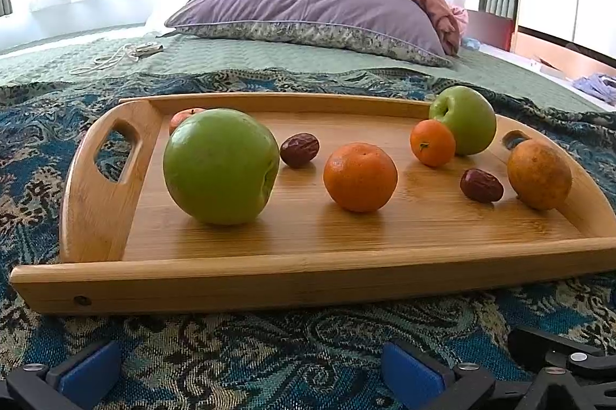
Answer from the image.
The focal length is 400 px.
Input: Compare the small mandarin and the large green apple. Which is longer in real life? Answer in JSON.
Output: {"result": "large green apple"}
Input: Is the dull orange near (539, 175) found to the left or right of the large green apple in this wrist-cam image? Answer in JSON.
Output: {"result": "right"}
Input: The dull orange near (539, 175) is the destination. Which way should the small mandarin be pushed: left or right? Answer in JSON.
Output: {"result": "right"}
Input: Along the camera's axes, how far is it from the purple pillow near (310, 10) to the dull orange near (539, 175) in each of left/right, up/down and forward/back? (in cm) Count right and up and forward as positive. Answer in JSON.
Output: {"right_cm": 6.2, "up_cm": -48.5, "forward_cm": -57.5}
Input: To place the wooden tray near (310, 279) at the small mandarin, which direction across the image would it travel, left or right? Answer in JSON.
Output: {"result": "right"}
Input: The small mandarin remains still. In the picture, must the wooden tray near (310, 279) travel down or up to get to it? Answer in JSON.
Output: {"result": "up"}
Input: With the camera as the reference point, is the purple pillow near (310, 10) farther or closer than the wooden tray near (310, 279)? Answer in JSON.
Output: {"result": "farther"}
